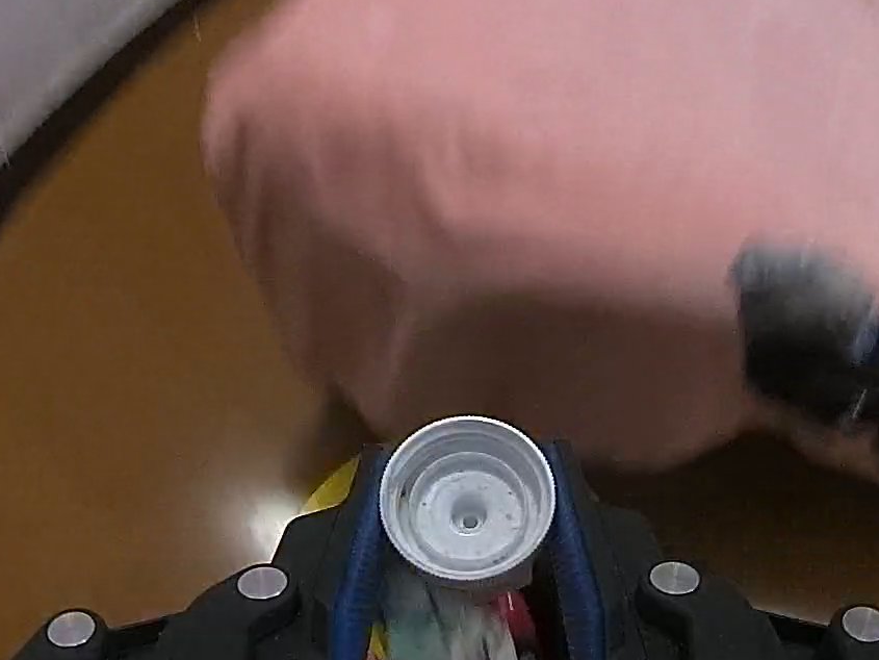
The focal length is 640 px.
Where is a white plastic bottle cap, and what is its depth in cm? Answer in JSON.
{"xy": [466, 493], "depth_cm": 11.2}
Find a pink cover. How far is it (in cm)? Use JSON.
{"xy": [495, 155], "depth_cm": 38.0}
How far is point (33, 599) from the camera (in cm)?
51.0
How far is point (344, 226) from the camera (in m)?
0.401
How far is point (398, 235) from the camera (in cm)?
38.9
